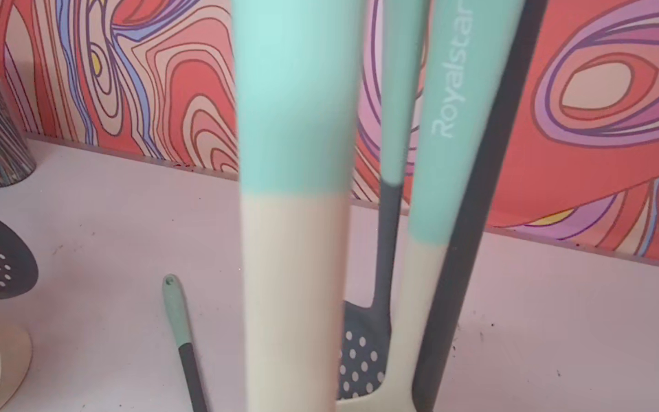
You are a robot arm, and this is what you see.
**Check whether the distance from the camera to the surface at (587, 58) exceeds 24 cm.**
Yes.

**Depth to the surface at (597, 189), please. In cm, please. A rough figure will do.**
Approximately 60 cm.

**Work out how far the surface at (91, 169) is from the surface at (394, 108). In cm, please. A rough figure will do.**
About 68 cm.

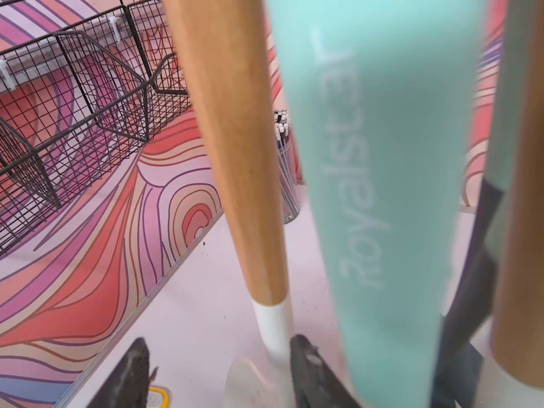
**Check whether the distance from the camera to the surface at (206, 254) exceeds 30 cm.**
Yes.

**Depth to the surface at (117, 323), please. In cm, please. A rough figure will do.**
Approximately 47 cm.

**Work out how far the surface at (117, 323) is from the surface at (145, 263). In cm, please. A rough figure will do.**
About 11 cm.

